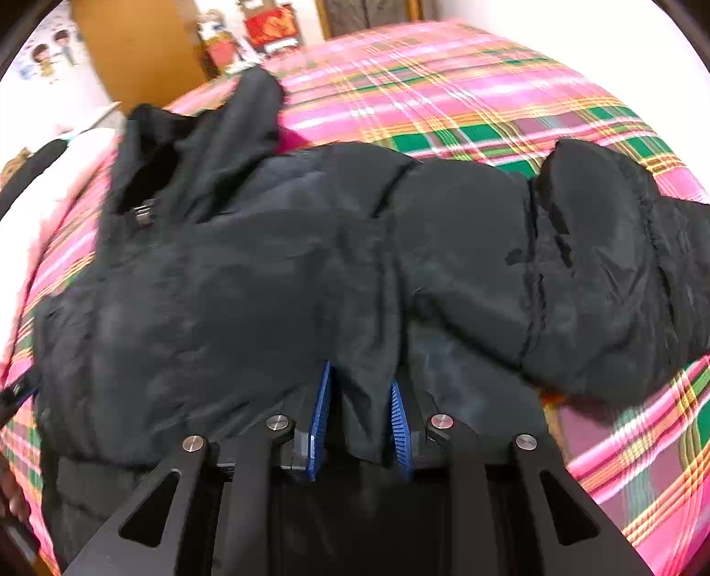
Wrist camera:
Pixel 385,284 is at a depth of one hundred thirty-five millimetres.
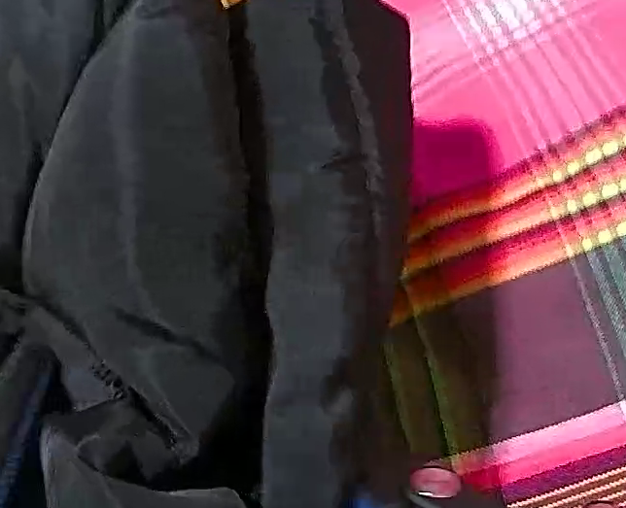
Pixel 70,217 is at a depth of ninety-eight millimetres.
